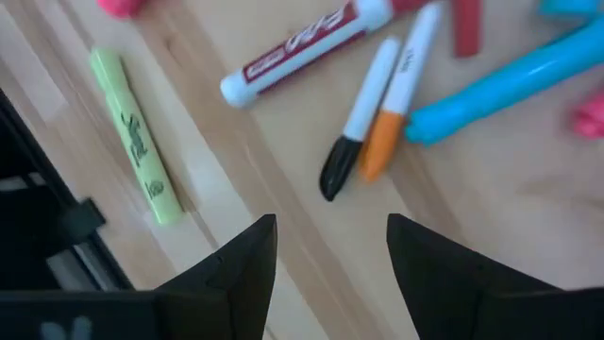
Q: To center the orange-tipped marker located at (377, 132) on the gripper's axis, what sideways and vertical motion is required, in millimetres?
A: 27 to the right, then 20 up
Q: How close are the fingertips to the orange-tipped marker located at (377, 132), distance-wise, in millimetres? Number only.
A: 63
